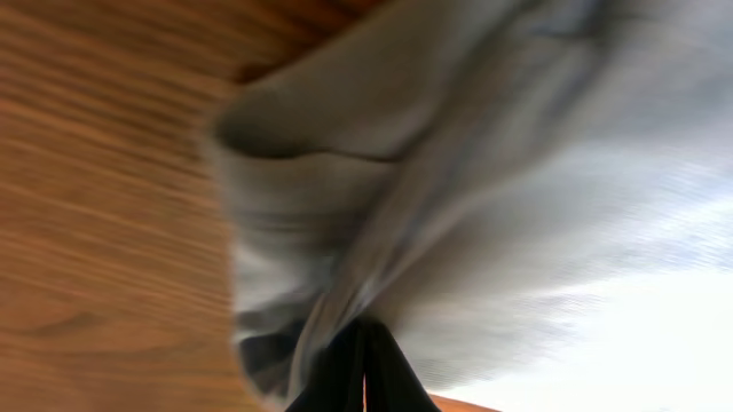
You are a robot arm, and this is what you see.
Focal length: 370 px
1. Let me know how far beyond the point at (290,97) the point at (180,240) sits along the viewing direction.
2.5 centimetres.
2. Guess how far the point at (124,195) is from the lens.
8.1 centimetres.
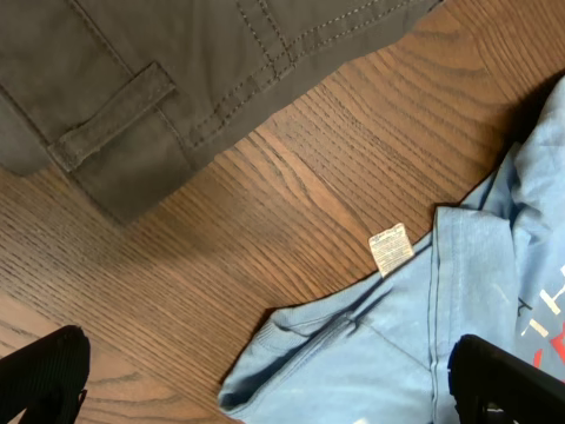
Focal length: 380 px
3. Let me know how far beyond the point at (66,220) the point at (238,363) sits along the viewing direction.
4.5 centimetres.
4. Guess how far the point at (98,139) is from the lens.
12.4 centimetres.
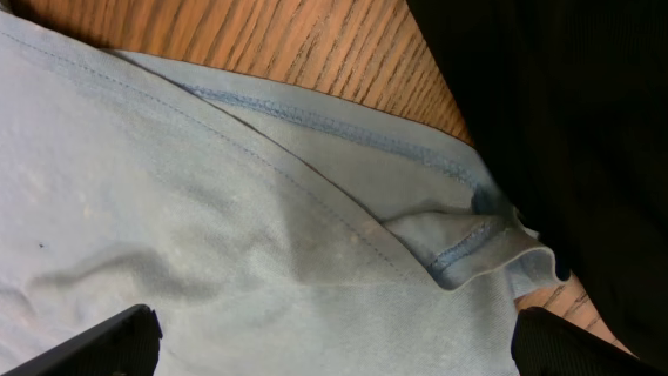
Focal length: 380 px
5. Let me know how far beyond the point at (578,336) the point at (265,335) sits along the viewing direction.
11.4 centimetres.
6. Guess how far the point at (537,180) is from the lens.
13.4 centimetres.
